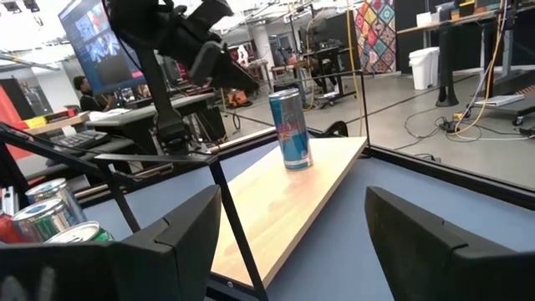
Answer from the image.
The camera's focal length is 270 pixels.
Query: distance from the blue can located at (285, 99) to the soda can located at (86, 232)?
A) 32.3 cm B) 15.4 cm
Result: A
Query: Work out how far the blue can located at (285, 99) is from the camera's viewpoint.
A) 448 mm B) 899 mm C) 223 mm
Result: A
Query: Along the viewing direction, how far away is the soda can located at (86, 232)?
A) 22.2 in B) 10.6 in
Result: B
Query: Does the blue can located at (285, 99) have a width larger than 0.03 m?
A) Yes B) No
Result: A
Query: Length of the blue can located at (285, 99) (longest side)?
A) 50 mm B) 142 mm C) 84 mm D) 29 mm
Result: B
